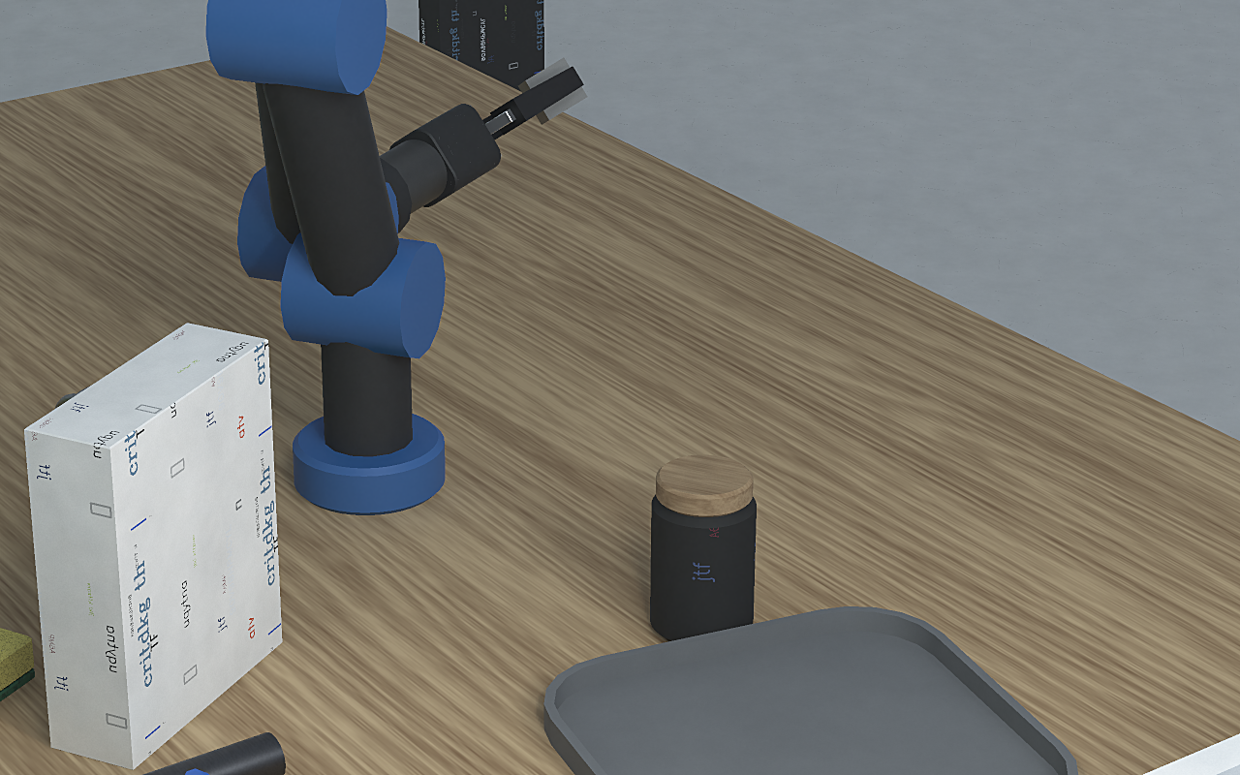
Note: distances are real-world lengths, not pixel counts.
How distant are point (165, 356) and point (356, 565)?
10.18 inches

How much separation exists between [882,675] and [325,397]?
438 millimetres

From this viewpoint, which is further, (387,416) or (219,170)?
(219,170)

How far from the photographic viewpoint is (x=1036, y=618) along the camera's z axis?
73.45 inches

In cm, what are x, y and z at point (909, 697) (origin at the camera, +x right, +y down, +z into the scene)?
(17.2, 18.4, 177.0)

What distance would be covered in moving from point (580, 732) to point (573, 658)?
92mm

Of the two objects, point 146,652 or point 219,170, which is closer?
point 146,652

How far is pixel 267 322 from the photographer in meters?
2.28

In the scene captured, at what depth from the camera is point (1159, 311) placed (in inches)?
155.83

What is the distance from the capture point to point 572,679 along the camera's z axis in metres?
1.77

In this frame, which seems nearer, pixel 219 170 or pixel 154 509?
pixel 154 509

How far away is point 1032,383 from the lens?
7.180 ft

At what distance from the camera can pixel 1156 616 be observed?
1.87m

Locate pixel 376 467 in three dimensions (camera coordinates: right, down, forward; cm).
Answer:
(-16.1, 5.3, 197.5)

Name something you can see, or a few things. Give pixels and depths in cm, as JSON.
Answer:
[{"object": "box", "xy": [155, 542], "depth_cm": 167.2}]

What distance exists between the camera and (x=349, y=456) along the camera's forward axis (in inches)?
78.31

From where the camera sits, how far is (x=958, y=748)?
171.9 cm

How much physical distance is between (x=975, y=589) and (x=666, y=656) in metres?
0.23
